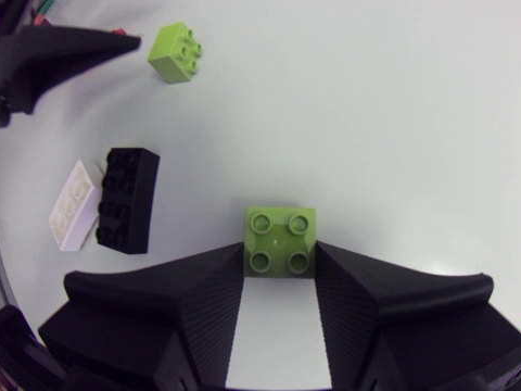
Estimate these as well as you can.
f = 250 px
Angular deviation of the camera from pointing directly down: 15 deg
